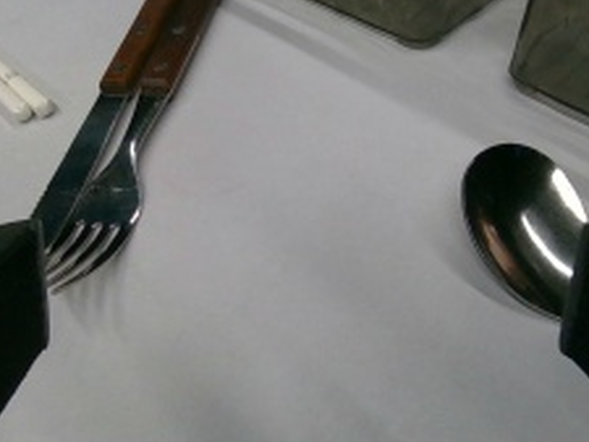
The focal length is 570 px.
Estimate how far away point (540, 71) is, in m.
0.198
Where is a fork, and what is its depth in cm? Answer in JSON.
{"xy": [108, 200], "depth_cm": 19.5}
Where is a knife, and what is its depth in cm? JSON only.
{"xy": [119, 82], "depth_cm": 22.9}
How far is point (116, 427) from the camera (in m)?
0.146
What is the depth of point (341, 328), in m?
0.156
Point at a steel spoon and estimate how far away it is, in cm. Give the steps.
Pixel: (519, 221)
Opposite edges: (480, 253), (579, 204)
Size in pixels = √((579 − 480)² + (253 − 204)²) = 110 px
Actual size ≈ 3.1 cm
Depth = focal length × actual size / size in pixels = 570 × 3.1 / 110 = 16.1 cm
